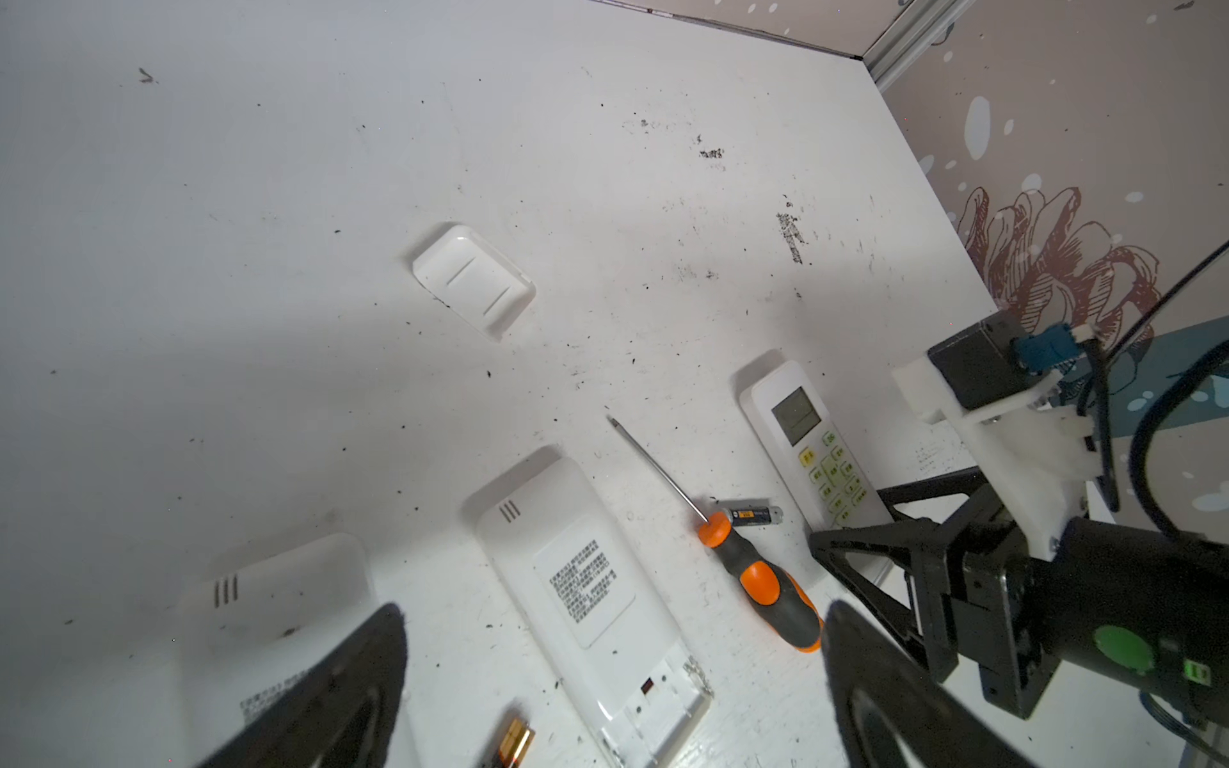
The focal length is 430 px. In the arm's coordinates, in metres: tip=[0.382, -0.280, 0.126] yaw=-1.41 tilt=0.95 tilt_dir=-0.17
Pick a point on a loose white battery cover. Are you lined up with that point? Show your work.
Loose white battery cover: at (475, 280)
Spot straight below the gripper: (501, 602)
Offset right in the image ≈ -0.027 m
Offset up in the image ≈ 0.144 m
Image right, in the arm's axes = (cos(yaw), sin(yaw)) = (cos(-1.41), sin(-1.41)) = (0.160, -0.987)
Image up, in the arm's axes = (-sin(yaw), cos(yaw)) = (0.987, 0.160)
Move = offset right × image right + offset up × image up = -0.027 × (0.160, -0.987) + 0.144 × (0.987, 0.160) = (0.138, 0.050) m
New position = tip + move = (0.382, -0.280) + (0.138, 0.050) = (0.520, -0.230) m
Distance to move = √(0.138² + 0.050²) = 0.147 m
Lined up (within 0.02 m)? 0.147 ≥ 0.02, so no
